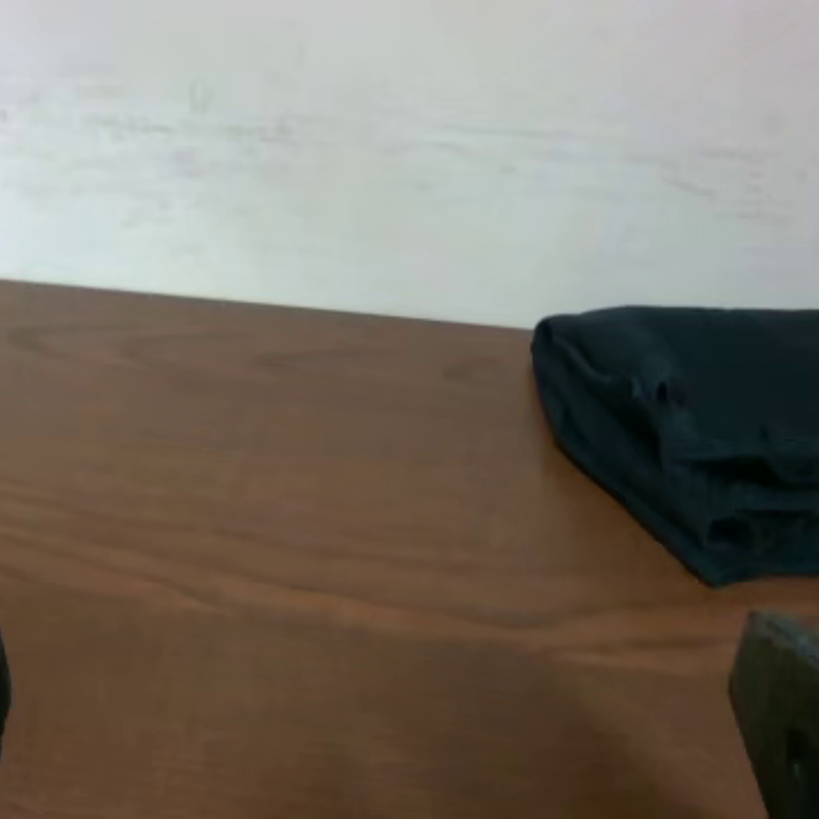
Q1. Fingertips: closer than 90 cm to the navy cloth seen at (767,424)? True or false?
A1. true

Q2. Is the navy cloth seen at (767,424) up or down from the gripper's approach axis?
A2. down

